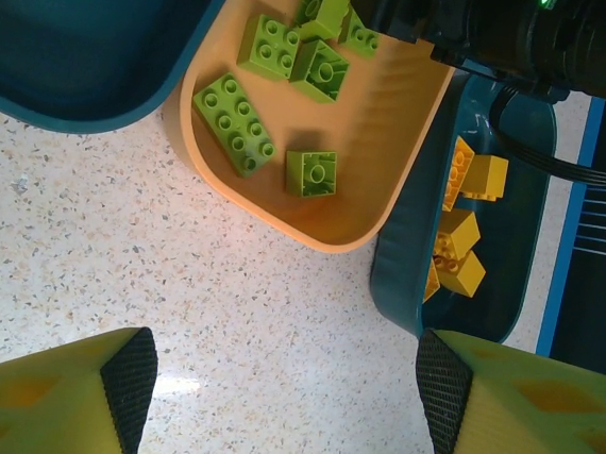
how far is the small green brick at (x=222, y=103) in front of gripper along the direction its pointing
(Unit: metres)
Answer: 0.194
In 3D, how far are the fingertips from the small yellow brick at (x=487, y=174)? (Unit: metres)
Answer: 0.364
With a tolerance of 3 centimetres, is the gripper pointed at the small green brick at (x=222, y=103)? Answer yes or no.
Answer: No.
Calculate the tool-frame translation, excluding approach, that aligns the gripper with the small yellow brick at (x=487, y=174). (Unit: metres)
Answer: 0.191 right and 0.086 down
